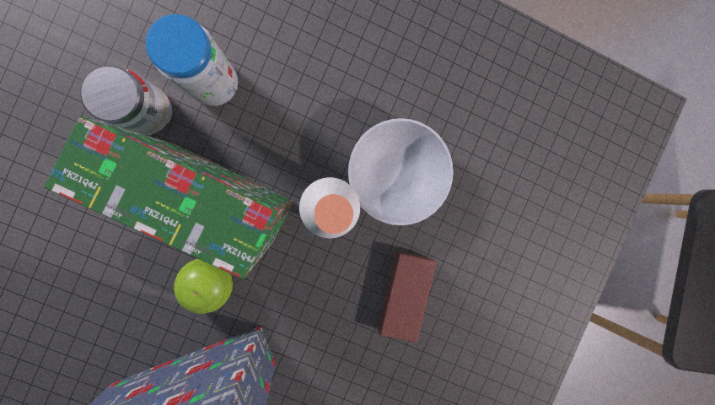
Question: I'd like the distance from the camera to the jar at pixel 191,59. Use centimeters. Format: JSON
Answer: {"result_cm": 38.1}

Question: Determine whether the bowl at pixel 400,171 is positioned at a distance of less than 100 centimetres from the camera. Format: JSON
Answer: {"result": true}

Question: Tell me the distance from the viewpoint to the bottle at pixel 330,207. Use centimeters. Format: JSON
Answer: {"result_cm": 30.7}

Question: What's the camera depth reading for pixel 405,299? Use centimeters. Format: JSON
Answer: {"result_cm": 52.7}

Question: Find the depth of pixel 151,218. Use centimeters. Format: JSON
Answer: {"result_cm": 30.7}

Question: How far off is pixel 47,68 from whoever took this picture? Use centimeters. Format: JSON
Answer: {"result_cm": 49.8}

